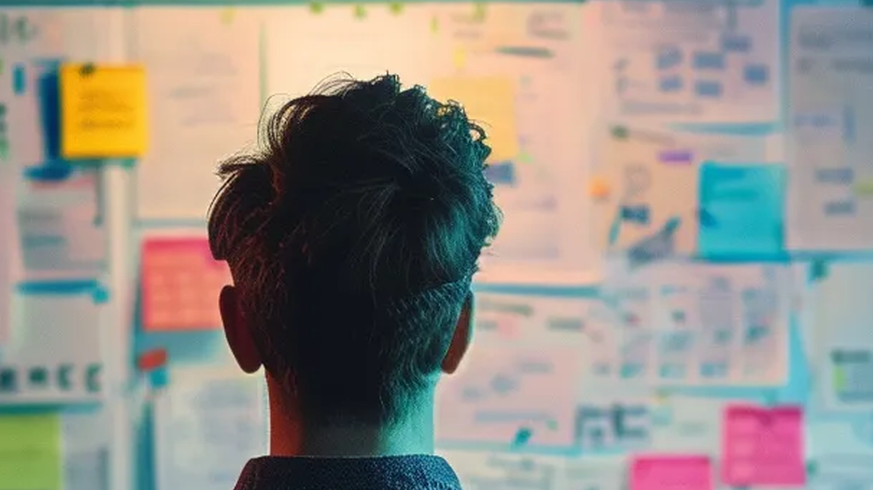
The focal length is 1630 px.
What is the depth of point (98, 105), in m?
2.516
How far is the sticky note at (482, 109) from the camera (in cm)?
252.3
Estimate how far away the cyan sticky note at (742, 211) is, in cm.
254.5
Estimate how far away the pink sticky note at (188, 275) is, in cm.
252.0
